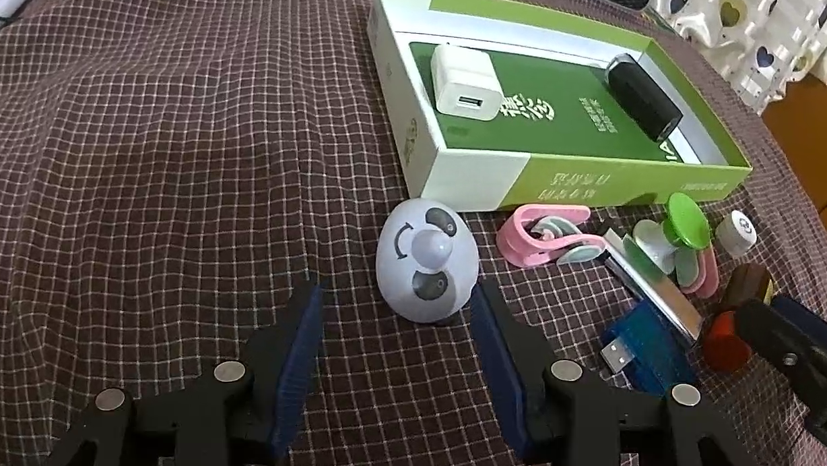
Prompt: In a horizontally flipped copy of this photo, which side would the small white cap at (737,235) be on compared with the white plug charger at (463,73), right or left?
Response: Left.

Prompt: Sweeping a vertical line from the image's left edge toward its right, would it reach the small white cap at (737,235) before the white plug charger at (463,73)?
Response: No.

Prompt: To make the centring error on the green box at (561,141) worse, should the camera be rotated left or right?
Response: Left.

